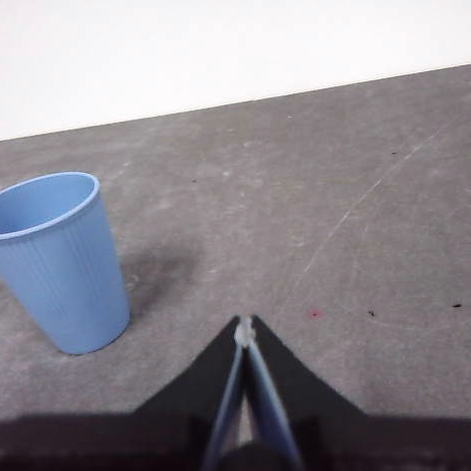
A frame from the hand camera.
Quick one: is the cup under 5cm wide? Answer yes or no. no
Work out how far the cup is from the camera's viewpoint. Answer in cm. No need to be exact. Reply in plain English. About 25cm.
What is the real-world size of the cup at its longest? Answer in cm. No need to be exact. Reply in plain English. Somewhere around 12cm.
